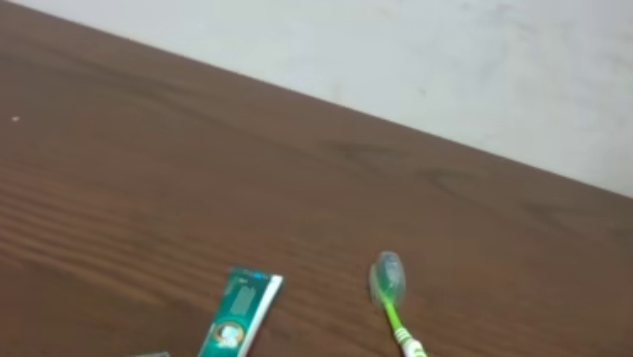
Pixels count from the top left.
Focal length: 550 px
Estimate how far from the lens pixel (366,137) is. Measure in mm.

~570 mm.

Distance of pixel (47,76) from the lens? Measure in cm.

~52.8 cm.

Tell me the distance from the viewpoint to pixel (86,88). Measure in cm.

~52.6 cm.

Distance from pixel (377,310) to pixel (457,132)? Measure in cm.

~31.6 cm.

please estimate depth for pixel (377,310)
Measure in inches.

~13.9 in.

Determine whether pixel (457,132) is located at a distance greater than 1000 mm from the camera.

Nope.

